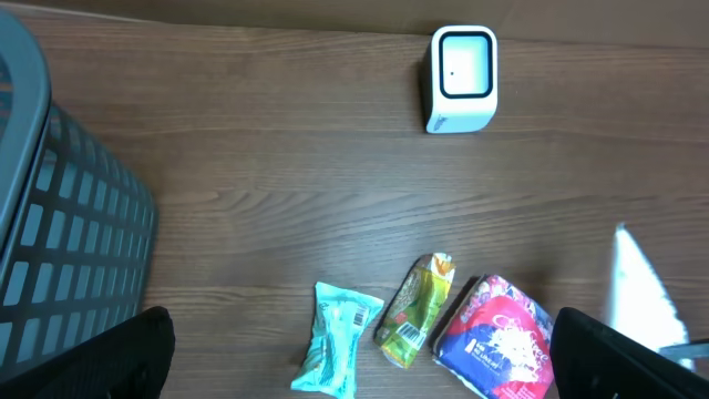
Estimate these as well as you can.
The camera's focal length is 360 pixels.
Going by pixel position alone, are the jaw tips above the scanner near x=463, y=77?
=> no
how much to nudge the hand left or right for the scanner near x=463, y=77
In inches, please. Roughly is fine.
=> right 5
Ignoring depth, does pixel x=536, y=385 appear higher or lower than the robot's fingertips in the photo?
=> lower
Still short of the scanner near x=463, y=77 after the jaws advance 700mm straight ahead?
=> no
